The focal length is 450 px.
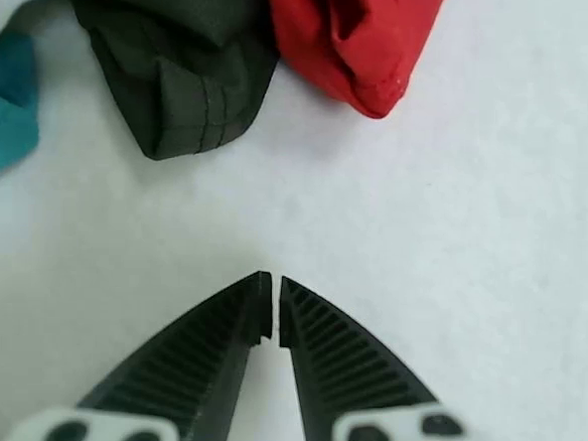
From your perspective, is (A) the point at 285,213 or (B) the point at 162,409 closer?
(B) the point at 162,409

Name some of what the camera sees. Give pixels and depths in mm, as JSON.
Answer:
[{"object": "red shirt", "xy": [351, 36], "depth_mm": 105}, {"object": "black shirt", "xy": [181, 71], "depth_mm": 118}]

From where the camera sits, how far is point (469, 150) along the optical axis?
140 mm

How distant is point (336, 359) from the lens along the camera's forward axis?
9.5 centimetres

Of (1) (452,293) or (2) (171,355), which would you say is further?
(1) (452,293)

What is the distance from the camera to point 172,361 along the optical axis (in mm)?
94

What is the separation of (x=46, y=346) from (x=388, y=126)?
0.121 metres

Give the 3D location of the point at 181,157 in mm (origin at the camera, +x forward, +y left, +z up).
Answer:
(140, 35, 19)

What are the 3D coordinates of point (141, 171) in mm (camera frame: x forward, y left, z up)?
(139, 47, 15)

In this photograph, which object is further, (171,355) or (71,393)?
(71,393)

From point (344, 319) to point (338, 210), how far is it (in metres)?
0.040

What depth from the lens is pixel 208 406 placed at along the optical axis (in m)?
0.084

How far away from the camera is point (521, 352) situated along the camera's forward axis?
13.4cm

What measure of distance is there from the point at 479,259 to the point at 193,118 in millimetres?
92

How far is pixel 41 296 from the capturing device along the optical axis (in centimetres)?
13.5

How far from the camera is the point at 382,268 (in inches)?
5.37

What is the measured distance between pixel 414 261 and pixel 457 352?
0.029m

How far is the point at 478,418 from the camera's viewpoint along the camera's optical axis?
0.132 m
